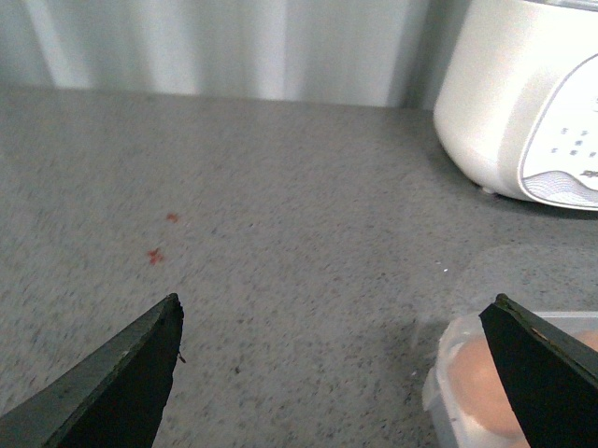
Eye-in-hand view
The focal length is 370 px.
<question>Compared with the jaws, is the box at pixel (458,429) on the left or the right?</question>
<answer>Looks like right.</answer>
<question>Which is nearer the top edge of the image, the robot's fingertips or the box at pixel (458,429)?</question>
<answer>The robot's fingertips are nearer the top of the image than the box at pixel (458,429).</answer>
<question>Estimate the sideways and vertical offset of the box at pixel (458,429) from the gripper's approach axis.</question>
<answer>Move 57 millimetres to the right and 79 millimetres down.</answer>
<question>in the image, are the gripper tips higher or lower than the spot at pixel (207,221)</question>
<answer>In the image, the gripper tips appear lower than the spot at pixel (207,221).</answer>
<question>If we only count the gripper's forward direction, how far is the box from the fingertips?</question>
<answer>About 14 millimetres along the axis.</answer>
